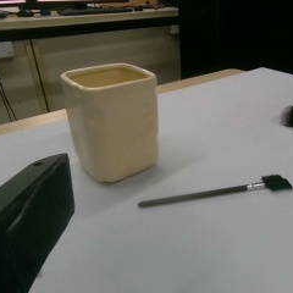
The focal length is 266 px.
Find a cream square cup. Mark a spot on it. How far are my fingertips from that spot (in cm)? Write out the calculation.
Where the fingertips would meet: at (190, 164), depth ≈ 11.4 cm
Cream square cup: at (110, 121), depth ≈ 24.8 cm
Ahead = object depth − fingertip depth = 24.8 − 11.4 = 13.4 cm
Right of the fingertips ≈ -6.3 cm
Down from the fingertips ≈ -3.1 cm
Total distance = √(ahead² + right² + down²) = √(13.4² + (-6.3)² + (-3.1)²) = 15.1 cm
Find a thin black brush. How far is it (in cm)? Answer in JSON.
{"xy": [214, 193], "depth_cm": 27.4}
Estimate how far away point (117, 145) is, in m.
0.27
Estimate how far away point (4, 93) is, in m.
1.29
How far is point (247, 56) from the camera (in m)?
1.35
